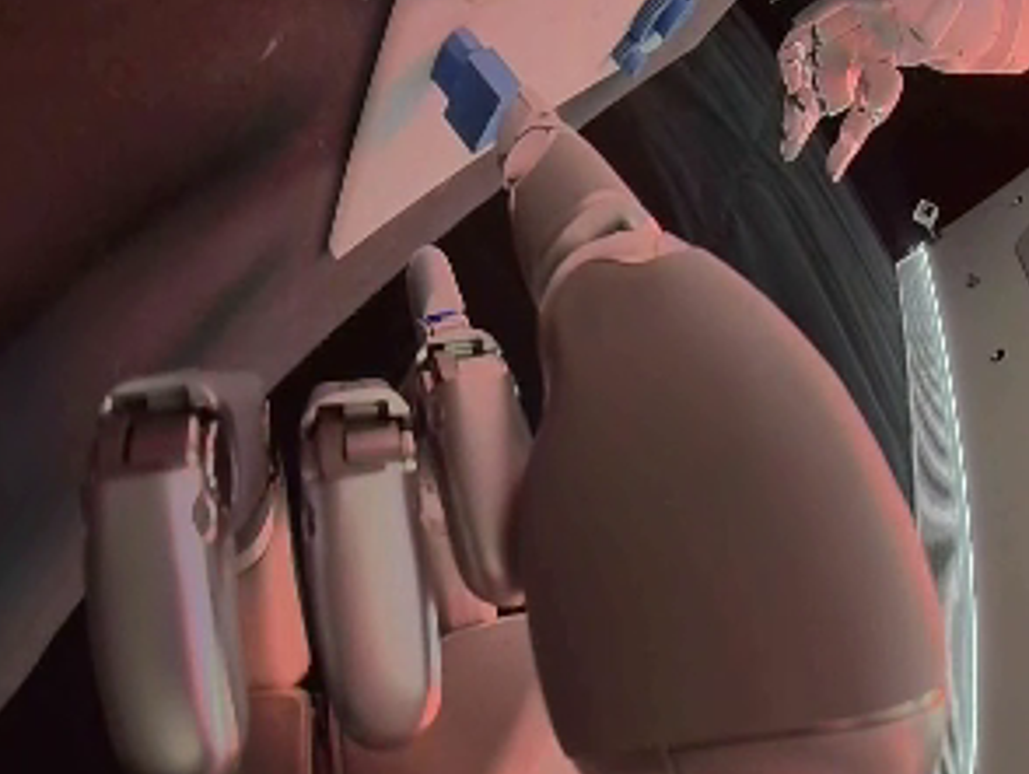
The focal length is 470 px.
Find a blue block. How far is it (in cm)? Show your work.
Pixel: (477, 89)
Endpoints: (445, 114), (500, 59)
Size in the image = √((500 - 445)² + (114 - 59)²) = 78 px
True size ≈ 2.2 cm
Depth = focal length · true size / size in the image = 470 · 2.2 / 78 = 13.3 cm
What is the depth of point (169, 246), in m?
0.092
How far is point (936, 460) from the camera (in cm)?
161.4
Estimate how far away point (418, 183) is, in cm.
21.2
